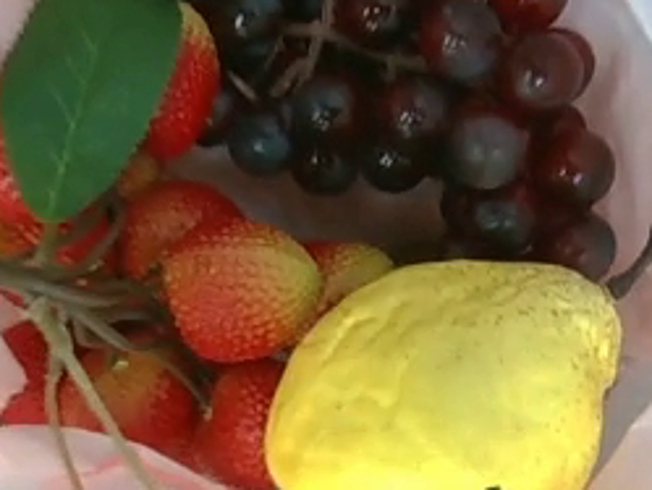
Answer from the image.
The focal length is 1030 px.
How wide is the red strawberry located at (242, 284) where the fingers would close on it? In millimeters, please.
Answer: 37 mm
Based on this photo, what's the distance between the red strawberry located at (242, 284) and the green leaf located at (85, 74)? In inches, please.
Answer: 2.5 in
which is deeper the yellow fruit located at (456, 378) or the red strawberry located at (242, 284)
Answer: the red strawberry
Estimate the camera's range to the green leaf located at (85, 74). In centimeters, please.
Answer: 24.4 cm
